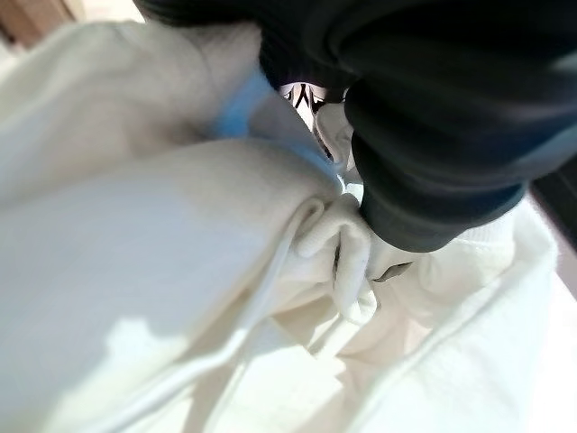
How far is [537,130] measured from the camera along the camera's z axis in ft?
0.126

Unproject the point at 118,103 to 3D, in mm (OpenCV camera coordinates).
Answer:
(-47, -35, 76)

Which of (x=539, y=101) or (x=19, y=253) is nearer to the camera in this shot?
(x=539, y=101)

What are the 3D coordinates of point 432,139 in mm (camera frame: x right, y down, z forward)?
(22, -14, 44)

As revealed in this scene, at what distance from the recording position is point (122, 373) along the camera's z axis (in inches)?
3.17

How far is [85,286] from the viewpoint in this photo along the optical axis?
7.7 centimetres

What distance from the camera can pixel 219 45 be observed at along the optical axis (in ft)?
0.221

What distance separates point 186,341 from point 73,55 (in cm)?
8.2

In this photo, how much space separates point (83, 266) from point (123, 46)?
0.193 feet

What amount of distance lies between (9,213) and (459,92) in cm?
10.7

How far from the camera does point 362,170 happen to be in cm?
6.2

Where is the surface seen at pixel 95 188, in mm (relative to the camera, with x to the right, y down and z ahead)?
(-56, -12, 79)

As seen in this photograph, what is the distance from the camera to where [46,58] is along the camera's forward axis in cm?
7.1

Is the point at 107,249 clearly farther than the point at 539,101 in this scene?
Yes

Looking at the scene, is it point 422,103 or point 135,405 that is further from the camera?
point 135,405

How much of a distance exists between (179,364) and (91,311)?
3.0cm

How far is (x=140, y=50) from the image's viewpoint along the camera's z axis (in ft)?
0.232

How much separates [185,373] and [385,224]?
75 millimetres

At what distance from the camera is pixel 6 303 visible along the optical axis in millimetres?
72

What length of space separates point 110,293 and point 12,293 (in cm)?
2.3

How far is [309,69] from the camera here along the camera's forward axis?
6.8cm
